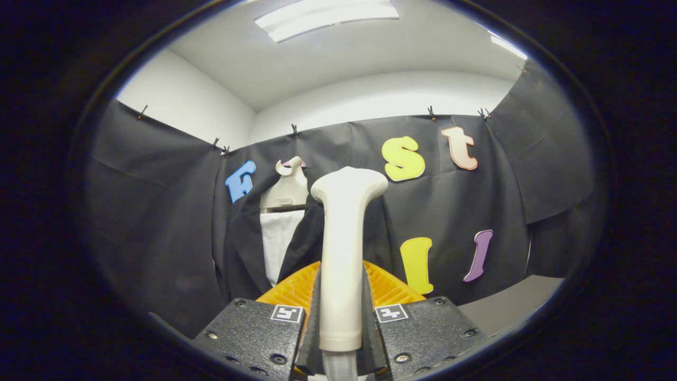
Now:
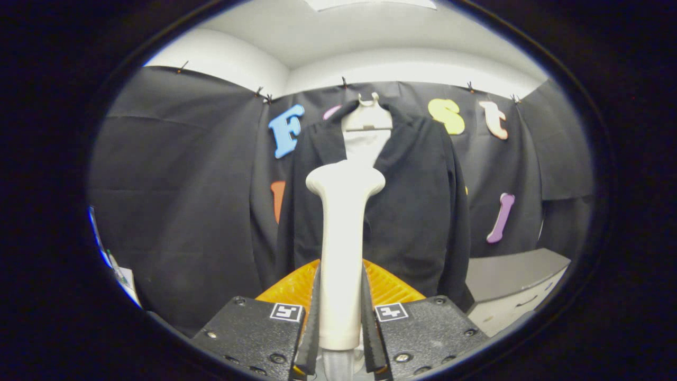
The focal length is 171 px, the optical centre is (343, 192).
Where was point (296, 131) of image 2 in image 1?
[248, 190]
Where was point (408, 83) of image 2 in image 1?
[360, 123]
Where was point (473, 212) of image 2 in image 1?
[442, 261]
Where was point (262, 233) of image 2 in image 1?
[228, 283]
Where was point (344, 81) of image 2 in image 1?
[294, 129]
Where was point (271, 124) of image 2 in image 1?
[227, 180]
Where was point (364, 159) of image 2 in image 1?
[275, 245]
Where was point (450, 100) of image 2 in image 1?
[407, 137]
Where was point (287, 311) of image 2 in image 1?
on the gripper
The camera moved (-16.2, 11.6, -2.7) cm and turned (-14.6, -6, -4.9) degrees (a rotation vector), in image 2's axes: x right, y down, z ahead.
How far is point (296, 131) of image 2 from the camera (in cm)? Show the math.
In image 1: (248, 190)
Lens distortion: too large to triangulate
Depth ≈ 90.0 cm
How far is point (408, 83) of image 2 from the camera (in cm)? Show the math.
In image 1: (360, 123)
Lens distortion: too large to triangulate
Depth ≈ 77.2 cm
